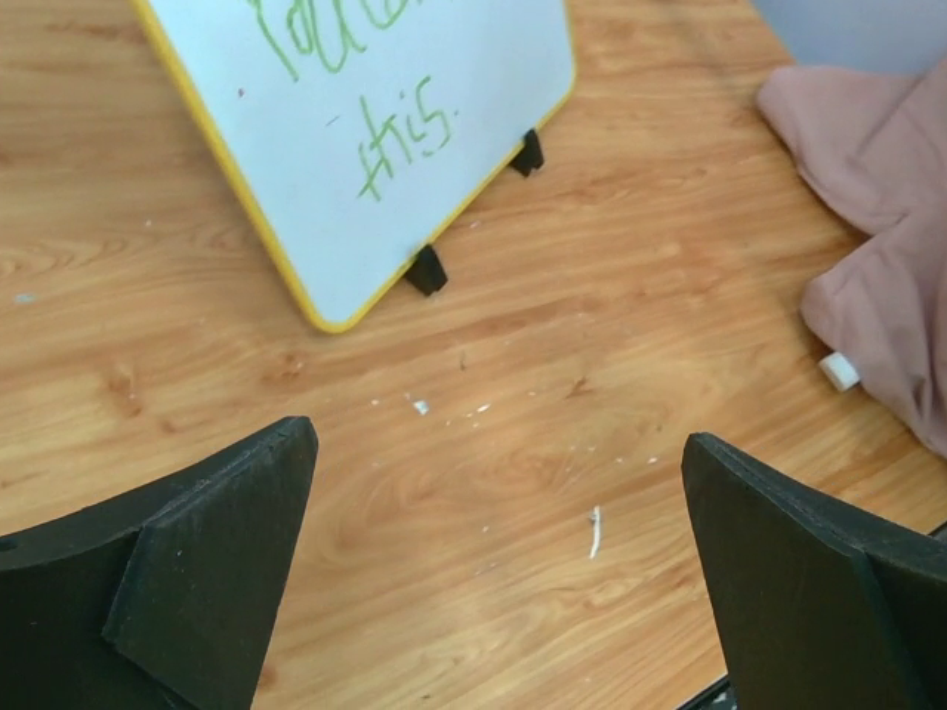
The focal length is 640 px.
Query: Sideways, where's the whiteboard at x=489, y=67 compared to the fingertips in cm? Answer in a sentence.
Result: I need to move sideways to line up with the whiteboard at x=489, y=67, and the move is 1.3 cm to the left.
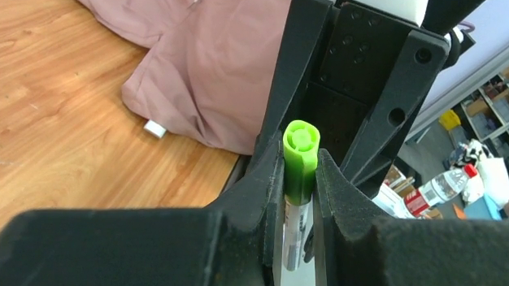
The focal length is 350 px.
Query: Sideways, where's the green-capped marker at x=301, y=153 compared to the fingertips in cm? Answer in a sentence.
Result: I need to move sideways to line up with the green-capped marker at x=301, y=153, and the move is 0.1 cm to the right.
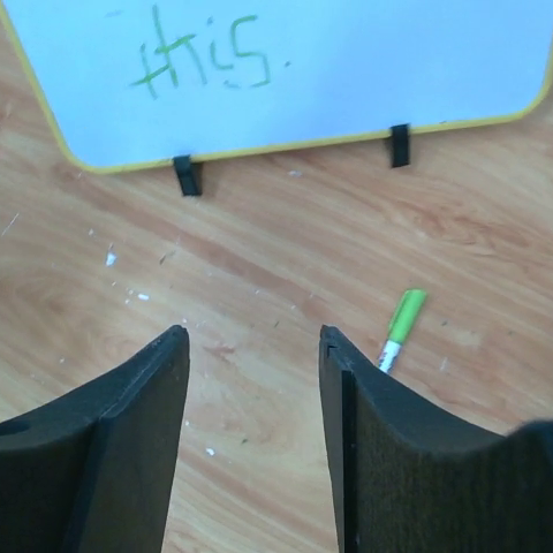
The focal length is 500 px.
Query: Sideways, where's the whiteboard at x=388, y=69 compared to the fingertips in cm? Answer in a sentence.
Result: I need to move sideways to line up with the whiteboard at x=388, y=69, and the move is 8.2 cm to the right.
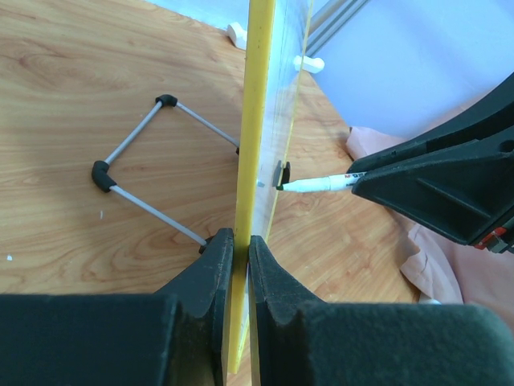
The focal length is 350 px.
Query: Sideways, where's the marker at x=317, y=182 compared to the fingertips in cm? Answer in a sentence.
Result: I need to move sideways to line up with the marker at x=317, y=182, and the move is 4.6 cm to the right.
